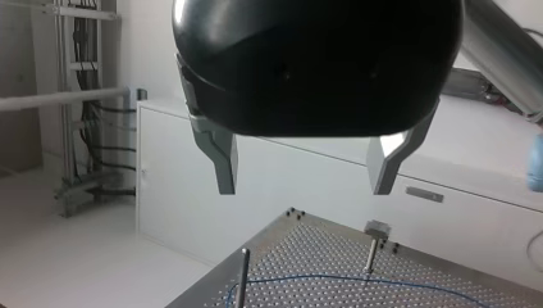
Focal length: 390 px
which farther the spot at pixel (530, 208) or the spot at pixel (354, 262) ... The spot at pixel (530, 208).
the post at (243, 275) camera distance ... 53cm.
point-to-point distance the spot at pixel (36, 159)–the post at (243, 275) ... 261cm.
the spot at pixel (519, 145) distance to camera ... 139cm.
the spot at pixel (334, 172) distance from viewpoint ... 145cm.
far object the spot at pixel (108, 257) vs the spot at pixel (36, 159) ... The spot at pixel (36, 159).
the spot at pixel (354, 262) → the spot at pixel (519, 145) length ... 94cm.
